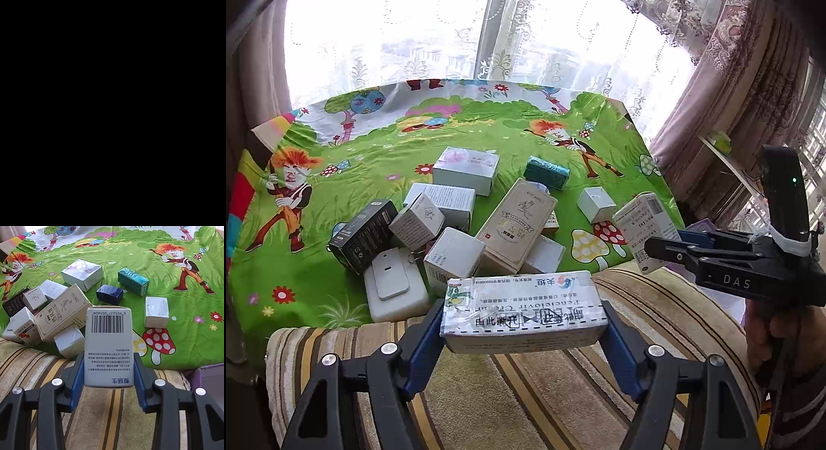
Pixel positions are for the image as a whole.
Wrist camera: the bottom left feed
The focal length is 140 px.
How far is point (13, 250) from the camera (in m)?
0.448
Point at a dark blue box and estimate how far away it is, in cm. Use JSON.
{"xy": [109, 294], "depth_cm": 27.0}
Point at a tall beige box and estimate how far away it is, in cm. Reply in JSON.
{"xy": [64, 312], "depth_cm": 21.0}
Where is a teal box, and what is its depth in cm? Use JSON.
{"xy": [133, 280], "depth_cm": 27.6}
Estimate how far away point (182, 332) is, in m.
0.230
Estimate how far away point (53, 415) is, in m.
0.051
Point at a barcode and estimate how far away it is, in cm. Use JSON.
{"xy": [108, 323], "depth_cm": 11.6}
